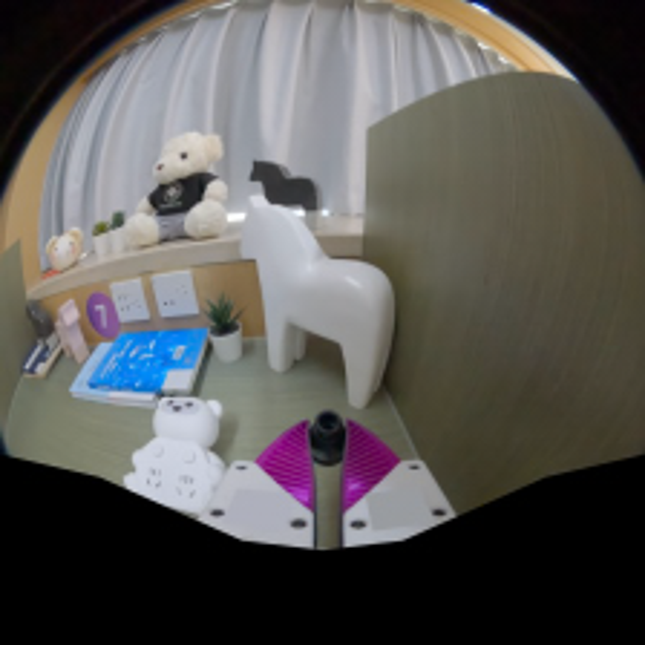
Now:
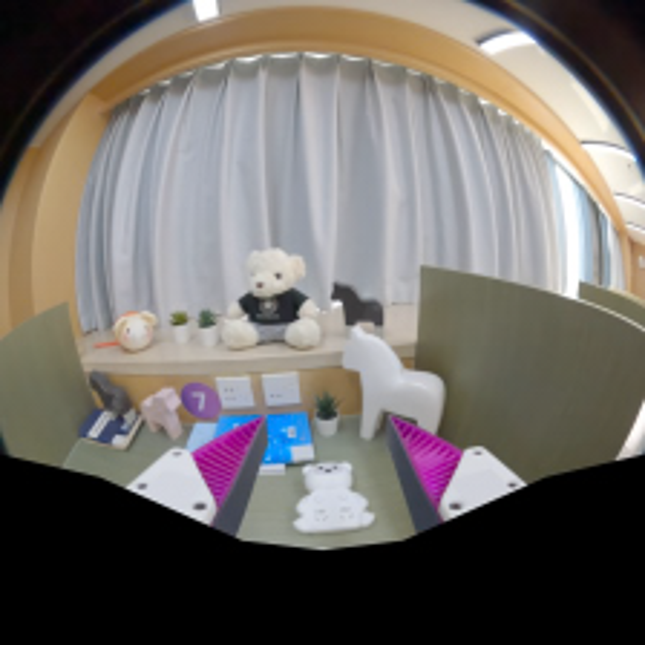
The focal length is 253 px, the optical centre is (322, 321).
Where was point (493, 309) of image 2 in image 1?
[466, 127]
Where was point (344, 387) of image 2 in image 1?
[251, 290]
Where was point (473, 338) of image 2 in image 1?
[438, 191]
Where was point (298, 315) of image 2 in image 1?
[201, 198]
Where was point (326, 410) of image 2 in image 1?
[221, 321]
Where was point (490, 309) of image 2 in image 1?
[461, 130]
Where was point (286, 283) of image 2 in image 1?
[193, 164]
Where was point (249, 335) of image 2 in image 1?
[147, 229]
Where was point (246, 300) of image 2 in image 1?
[155, 193]
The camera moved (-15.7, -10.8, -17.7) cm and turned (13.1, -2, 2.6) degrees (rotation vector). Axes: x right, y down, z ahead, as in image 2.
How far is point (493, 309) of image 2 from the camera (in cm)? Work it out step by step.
In image 1: (466, 127)
Lens distortion: too large to triangulate
Depth by eye: about 33.0 cm
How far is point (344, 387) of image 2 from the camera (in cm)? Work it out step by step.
In image 1: (251, 290)
Lens distortion: small
Corrected for the turn = (251, 290) rotated by (-13.1, 2, -2.6) degrees = (260, 351)
Disparity in x = 260 - 344 = -84 px
Pixels from centre = 260 - 322 = -62 px
Depth = (focal length * move right - pixels from centre * move ahead) / disparity = (253 * (-15.7) - (-62) * (-17.7)) / (-84) = (-3972.1 - 1097.4) / (-84) = -5069.5 / (-84) = 60.4 cm
